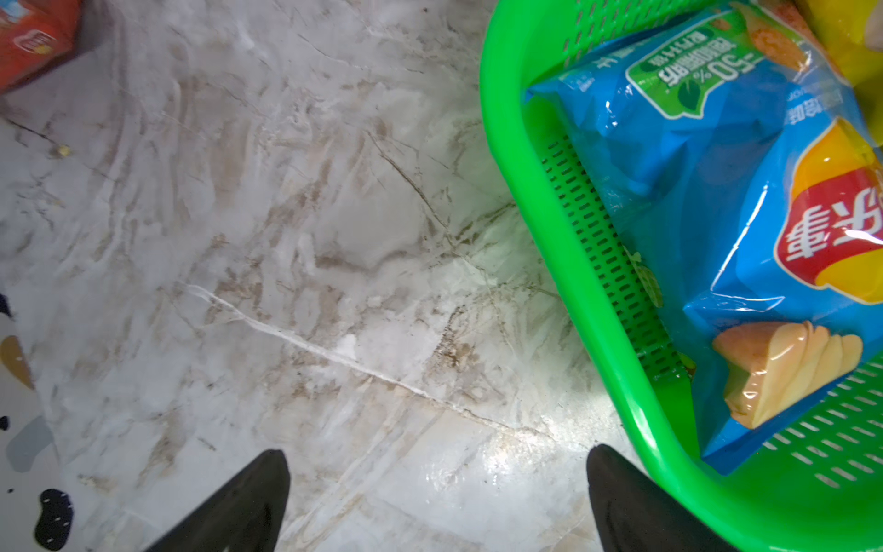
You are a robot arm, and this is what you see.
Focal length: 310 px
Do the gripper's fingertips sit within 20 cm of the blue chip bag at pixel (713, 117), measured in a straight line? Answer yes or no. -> yes
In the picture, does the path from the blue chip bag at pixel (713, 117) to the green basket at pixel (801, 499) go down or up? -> down
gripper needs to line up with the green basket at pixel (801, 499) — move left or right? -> right
